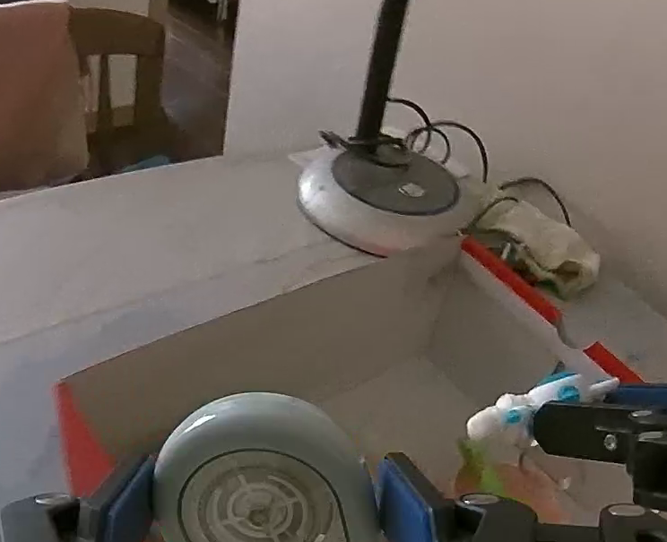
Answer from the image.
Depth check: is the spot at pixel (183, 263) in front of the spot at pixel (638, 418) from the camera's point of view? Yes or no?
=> no
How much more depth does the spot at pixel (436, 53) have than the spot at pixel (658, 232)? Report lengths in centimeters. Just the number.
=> 16.7
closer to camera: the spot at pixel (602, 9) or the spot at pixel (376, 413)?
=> spot at pixel (376, 413)
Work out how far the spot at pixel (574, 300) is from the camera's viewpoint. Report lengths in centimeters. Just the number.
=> 58.7
